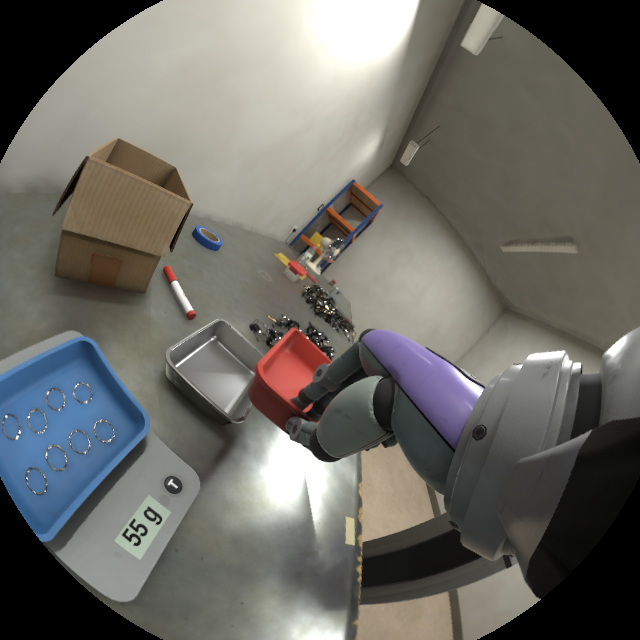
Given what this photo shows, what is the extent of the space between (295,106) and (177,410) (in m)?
1.061

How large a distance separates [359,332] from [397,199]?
2.200m

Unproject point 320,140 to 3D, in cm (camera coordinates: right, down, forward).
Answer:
(0.3, -104.3, 94.3)

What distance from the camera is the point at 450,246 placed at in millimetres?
2848

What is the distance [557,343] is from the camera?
155.2cm

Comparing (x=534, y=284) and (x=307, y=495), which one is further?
(x=534, y=284)

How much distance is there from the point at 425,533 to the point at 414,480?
2128 millimetres

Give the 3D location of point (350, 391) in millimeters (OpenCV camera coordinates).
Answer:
(13, 30, 86)

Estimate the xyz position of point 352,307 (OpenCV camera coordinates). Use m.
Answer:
(0.503, -0.194, 3.299)

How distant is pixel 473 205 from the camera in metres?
1.882

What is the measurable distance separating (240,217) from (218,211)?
0.728 ft

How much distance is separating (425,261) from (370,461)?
2.832 metres

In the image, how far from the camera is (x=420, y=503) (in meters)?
1.543

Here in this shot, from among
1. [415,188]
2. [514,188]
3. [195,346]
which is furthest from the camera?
[415,188]

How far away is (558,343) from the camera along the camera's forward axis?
5.036 ft

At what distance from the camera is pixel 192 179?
22.12 inches

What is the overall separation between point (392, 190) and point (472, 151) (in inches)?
64.67

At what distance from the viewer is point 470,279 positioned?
292.5cm

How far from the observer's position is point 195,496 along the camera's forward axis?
12.7cm

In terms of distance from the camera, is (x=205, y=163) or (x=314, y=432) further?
(x=205, y=163)

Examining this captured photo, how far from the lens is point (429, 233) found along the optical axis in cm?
285.0

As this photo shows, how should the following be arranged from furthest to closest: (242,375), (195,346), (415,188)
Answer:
(415,188) > (242,375) > (195,346)
